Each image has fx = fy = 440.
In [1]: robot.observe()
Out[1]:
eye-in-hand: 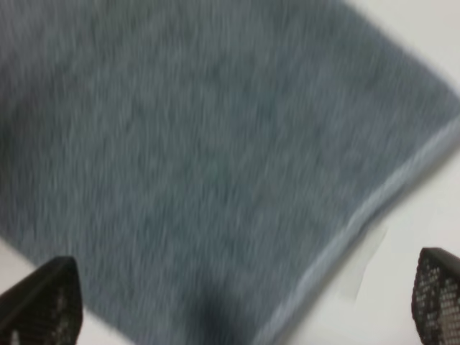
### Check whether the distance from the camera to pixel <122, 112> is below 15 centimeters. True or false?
False

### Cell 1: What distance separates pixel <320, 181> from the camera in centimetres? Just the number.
18.9

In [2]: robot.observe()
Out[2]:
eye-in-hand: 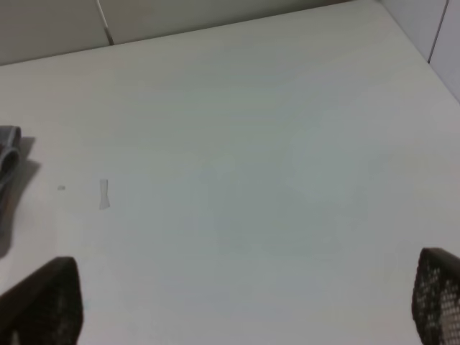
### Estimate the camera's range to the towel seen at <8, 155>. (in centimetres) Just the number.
49.0

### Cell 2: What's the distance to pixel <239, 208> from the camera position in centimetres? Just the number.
44.3

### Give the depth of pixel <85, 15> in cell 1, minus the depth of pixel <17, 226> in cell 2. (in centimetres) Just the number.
-26.1

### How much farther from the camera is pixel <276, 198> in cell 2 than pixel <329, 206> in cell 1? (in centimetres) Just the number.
25.8

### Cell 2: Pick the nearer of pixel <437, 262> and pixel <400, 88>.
pixel <437, 262>

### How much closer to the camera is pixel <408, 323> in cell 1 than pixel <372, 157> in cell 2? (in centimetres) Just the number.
27.7

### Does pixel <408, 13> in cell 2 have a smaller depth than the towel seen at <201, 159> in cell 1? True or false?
False

